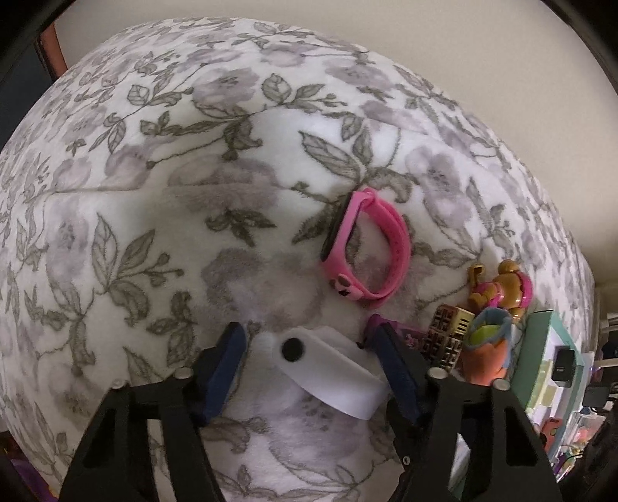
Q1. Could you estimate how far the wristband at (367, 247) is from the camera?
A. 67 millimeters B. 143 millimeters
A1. B

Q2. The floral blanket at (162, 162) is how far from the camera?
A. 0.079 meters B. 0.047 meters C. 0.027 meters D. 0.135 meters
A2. D

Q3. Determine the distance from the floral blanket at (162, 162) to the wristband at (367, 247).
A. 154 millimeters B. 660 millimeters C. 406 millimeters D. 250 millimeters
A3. A

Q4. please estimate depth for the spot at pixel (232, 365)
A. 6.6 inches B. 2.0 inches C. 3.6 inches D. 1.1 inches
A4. C

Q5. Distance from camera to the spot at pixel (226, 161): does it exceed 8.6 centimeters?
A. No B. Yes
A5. B

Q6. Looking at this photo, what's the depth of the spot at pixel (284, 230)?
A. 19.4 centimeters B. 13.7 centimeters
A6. B

